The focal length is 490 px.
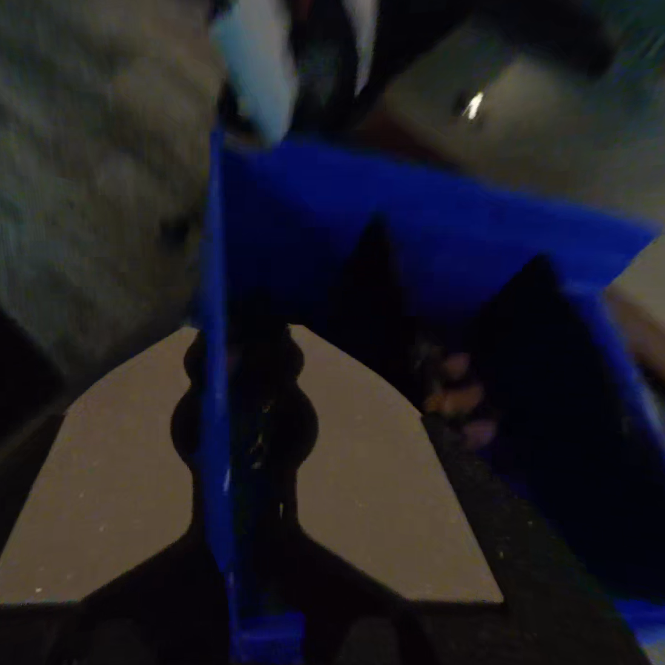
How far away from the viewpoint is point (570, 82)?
57.5 centimetres

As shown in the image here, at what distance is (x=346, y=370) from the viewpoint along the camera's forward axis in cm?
10.8

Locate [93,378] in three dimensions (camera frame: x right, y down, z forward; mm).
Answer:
(-126, 25, 237)

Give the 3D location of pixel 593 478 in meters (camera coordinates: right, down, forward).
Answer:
(0.137, 0.081, 0.288)

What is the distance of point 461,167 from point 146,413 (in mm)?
370

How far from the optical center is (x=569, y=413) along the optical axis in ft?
0.990

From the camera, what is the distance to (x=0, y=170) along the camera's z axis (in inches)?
40.14

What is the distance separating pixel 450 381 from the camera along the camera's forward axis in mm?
340

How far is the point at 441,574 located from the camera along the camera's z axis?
67 mm

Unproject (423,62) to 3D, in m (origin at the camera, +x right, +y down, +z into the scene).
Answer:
(0.072, -0.232, 0.464)

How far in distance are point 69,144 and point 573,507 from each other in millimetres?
1276

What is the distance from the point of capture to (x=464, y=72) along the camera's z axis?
48.7 cm

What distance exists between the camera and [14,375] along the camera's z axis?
0.280 meters

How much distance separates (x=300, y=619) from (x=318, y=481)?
0.392 feet

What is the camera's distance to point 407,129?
40.7 centimetres
